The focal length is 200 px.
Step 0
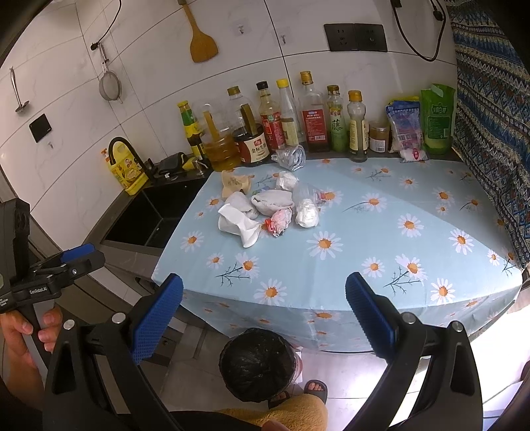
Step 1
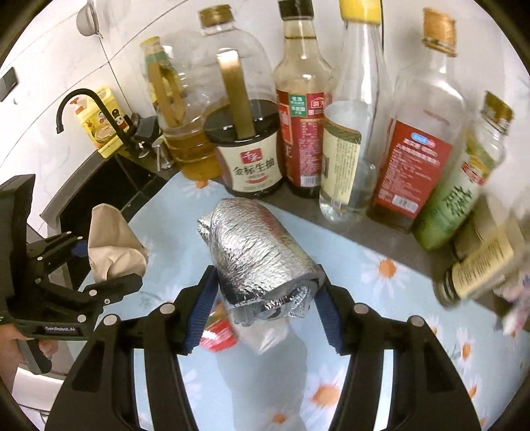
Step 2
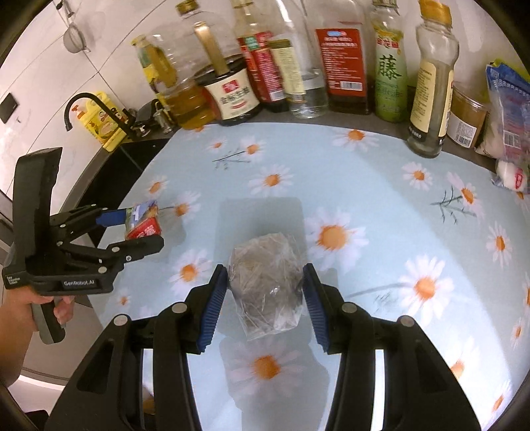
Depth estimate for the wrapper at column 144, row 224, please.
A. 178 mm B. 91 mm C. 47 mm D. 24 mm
A.
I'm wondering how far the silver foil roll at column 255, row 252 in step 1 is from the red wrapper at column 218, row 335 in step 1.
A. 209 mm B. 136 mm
B.
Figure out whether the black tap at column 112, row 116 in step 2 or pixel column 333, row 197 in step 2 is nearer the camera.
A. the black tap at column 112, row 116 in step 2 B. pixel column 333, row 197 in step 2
B.
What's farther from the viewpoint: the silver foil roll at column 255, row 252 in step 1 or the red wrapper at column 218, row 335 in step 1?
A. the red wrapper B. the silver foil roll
A.
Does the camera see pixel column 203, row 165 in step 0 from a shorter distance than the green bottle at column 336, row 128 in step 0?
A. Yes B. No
B.
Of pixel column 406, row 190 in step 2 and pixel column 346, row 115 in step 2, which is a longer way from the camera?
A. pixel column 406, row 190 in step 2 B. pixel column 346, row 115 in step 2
B.
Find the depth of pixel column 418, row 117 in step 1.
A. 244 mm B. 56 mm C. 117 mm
C.
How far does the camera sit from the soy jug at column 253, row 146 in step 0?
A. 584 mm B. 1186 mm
A.
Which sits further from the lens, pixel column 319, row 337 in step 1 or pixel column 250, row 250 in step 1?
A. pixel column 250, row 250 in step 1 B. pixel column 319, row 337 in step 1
B.
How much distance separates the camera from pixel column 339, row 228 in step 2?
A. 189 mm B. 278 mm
A.
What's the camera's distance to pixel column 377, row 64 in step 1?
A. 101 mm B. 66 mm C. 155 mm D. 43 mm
A.
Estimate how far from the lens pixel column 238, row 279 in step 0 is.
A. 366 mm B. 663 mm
A.
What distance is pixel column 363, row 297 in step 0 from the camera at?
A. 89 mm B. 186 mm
A.
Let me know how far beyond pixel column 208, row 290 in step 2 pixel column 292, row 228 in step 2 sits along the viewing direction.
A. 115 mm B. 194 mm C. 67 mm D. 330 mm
A.
